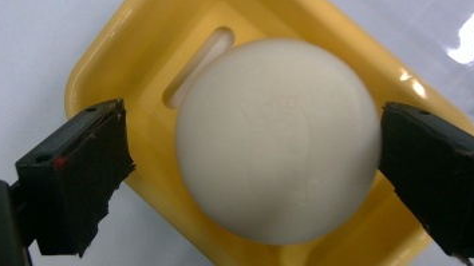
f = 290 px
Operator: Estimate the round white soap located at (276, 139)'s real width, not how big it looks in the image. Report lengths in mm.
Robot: 86 mm
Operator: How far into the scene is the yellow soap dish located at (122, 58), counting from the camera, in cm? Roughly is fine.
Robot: 11 cm
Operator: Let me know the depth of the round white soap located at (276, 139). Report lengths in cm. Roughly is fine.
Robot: 8 cm
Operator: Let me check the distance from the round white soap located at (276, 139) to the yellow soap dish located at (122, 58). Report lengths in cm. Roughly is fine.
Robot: 7 cm
